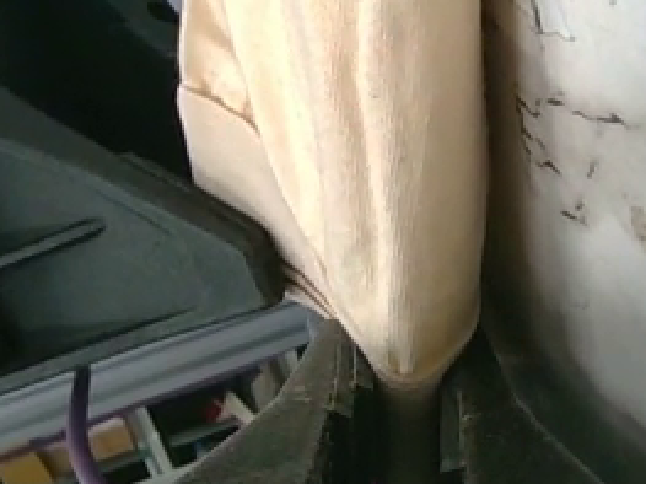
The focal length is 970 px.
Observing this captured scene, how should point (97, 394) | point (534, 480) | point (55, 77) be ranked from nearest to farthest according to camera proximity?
1. point (534, 480)
2. point (55, 77)
3. point (97, 394)

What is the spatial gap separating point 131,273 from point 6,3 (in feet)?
0.292

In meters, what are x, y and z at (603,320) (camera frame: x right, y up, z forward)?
(0.030, -0.008, 0.099)

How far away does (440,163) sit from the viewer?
0.108 metres

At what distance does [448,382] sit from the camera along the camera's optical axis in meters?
0.120

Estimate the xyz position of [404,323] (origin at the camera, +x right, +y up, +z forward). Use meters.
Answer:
(0.010, -0.010, 0.118)

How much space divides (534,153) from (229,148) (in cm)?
6.6

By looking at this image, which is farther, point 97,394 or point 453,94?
point 97,394

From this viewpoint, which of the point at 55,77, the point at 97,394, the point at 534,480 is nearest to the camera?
the point at 534,480

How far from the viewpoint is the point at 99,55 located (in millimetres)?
222

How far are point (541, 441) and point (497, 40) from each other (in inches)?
1.69

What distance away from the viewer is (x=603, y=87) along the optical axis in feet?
0.261

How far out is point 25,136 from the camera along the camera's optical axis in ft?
0.565

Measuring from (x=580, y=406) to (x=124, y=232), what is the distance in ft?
0.282

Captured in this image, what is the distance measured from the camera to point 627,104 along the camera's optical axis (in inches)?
3.00

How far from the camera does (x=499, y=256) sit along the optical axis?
0.132m

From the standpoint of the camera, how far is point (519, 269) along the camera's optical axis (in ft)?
0.408

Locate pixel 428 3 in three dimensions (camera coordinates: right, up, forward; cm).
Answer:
(1.1, 2.4, 9.7)

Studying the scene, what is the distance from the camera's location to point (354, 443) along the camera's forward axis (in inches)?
4.11

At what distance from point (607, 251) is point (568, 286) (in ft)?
0.051

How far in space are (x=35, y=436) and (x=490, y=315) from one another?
0.563 metres
